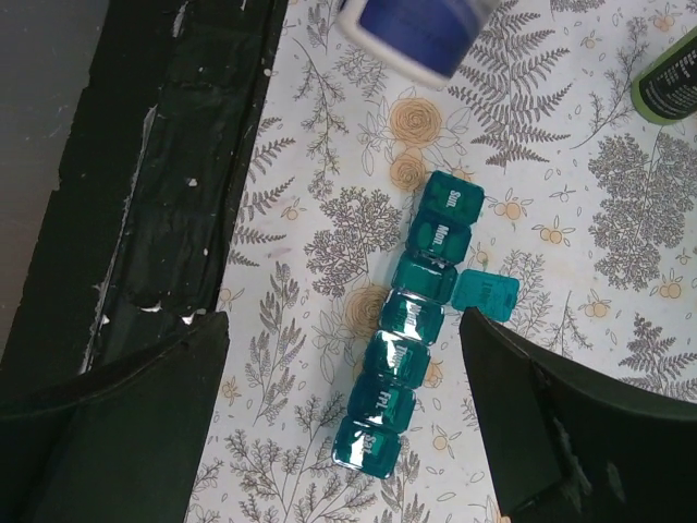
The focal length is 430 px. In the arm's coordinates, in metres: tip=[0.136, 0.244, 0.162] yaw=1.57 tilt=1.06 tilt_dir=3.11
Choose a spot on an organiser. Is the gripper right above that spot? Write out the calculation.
Organiser: pixel (427, 282)
Where the gripper would land: (334, 333)
Offset right in the image ≈ 0.061 m
Offset up in the image ≈ 0.033 m
Image right, in the arm's axes = (cos(yaw), sin(yaw)) = (cos(1.57), sin(1.57)) = (0.001, 1.000)
Image up, in the arm's axes = (-sin(yaw), cos(yaw)) = (-1.000, 0.001)
Move = offset right · image right + offset up · image up = 0.061 · (0.001, 1.000) + 0.033 · (-1.000, 0.001) = (-0.033, 0.061) m
Goal = tip + move = (0.136, 0.244) + (-0.033, 0.061) = (0.103, 0.305) m
Distance to move = √((-0.033)² + 0.061²) = 0.069 m
Lined up (within 0.02 m)? 0.069 ≥ 0.02, so no
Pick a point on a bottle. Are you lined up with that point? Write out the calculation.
Bottle: pixel (664, 92)
Where the gripper would land: (334, 333)
Offset right in the image ≈ 0.234 m
Offset up in the image ≈ 0.172 m
Image right, in the arm's axes = (cos(yaw), sin(yaw)) = (cos(1.57), sin(1.57)) = (0.001, 1.000)
Image up, in the arm's axes = (-sin(yaw), cos(yaw)) = (-1.000, 0.001)
Move = offset right · image right + offset up · image up = 0.234 · (0.001, 1.000) + 0.172 · (-1.000, 0.001) = (-0.172, 0.234) m
Goal = tip + move = (0.136, 0.244) + (-0.172, 0.234) = (-0.036, 0.478) m
Distance to move = √((-0.172)² + 0.234²) = 0.290 m
Lined up (within 0.02 m)? 0.290 ≥ 0.02, so no
